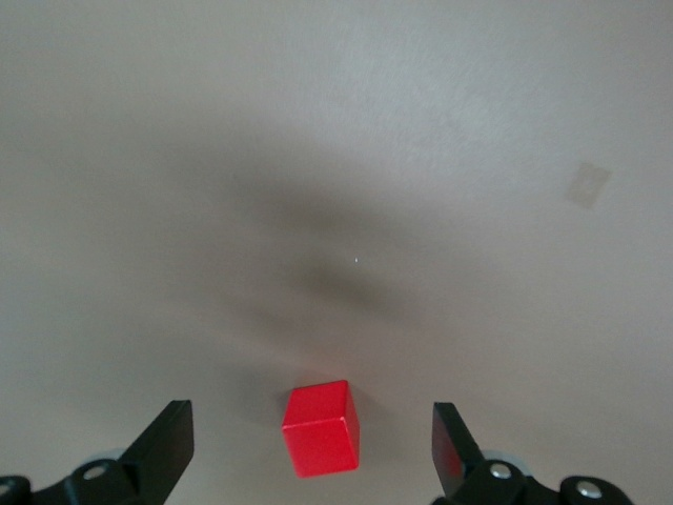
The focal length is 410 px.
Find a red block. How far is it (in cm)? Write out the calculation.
Pixel: (321, 427)
Opposite edges: (313, 385), (329, 474)
Apparent span = sqrt((329 - 313)^2 + (474 - 385)^2) = 90 px
True span ≈ 6.4 cm
Distance = focal length * true span / apparent span = 410 * 6.4 / 90 = 29.2 cm
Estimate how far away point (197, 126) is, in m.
0.267
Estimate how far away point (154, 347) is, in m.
0.323
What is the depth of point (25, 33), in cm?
25.4
